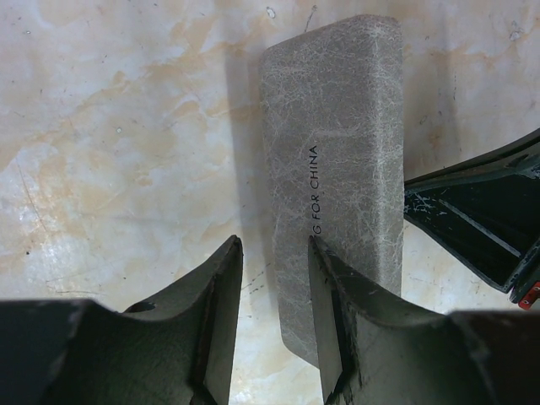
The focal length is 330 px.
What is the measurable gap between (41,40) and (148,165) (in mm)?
75

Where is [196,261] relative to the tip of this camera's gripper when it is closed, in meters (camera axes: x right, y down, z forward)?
(-0.047, 0.015, 0.044)

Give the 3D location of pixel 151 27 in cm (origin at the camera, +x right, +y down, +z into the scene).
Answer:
(-6.2, -8.8, 16.4)

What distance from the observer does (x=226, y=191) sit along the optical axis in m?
0.190

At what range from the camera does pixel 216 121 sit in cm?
18.1

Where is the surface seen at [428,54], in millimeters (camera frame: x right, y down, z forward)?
(96, -93, 204)

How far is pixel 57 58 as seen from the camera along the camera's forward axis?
15.7 cm

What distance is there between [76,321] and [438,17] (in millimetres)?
243

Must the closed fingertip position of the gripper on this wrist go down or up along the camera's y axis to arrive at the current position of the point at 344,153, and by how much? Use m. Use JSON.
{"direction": "up", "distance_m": 0.039}

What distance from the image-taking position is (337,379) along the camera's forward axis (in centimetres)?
8.2

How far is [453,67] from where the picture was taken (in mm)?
211

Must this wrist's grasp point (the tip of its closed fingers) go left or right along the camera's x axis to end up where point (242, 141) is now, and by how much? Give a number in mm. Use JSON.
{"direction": "left", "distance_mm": 19}

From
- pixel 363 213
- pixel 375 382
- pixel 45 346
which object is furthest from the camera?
pixel 363 213

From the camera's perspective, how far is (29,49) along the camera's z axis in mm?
154

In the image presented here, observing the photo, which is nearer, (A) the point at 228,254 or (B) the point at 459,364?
(B) the point at 459,364

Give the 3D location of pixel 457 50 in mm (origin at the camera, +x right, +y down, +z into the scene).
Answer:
(118, -98, 209)

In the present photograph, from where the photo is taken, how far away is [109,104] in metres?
0.166

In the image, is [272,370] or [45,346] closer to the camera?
[45,346]

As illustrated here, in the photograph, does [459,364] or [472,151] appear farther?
[472,151]

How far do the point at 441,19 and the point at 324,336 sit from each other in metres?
0.204

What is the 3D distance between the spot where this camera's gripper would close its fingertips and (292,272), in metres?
0.030

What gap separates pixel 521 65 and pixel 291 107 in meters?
0.187

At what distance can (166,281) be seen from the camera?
0.627 ft

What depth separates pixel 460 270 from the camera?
24.4 cm

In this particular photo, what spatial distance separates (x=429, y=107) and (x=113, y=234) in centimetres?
20.6

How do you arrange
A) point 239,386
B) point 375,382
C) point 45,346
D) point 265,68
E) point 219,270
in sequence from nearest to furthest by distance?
point 45,346 < point 375,382 < point 219,270 < point 265,68 < point 239,386
